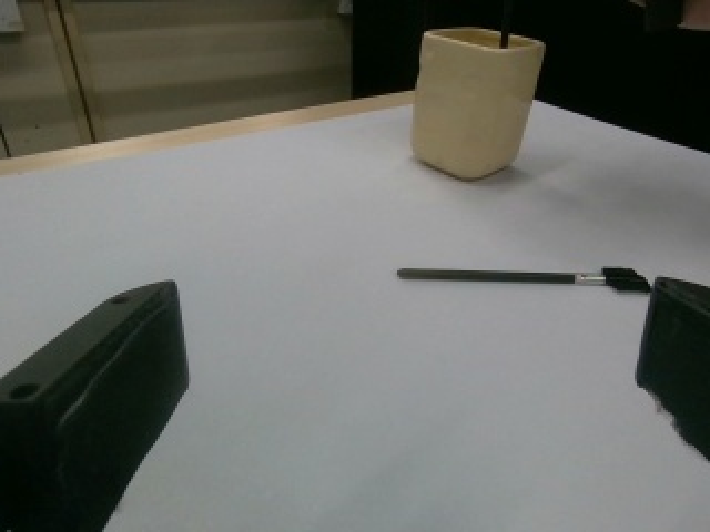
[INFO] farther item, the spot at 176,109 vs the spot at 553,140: spot at 176,109
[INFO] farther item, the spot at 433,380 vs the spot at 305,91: spot at 305,91
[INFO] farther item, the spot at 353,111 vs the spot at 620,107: spot at 620,107
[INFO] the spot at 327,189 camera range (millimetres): 391
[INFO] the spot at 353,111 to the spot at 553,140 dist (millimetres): 247
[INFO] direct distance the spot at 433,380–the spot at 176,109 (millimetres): 1501
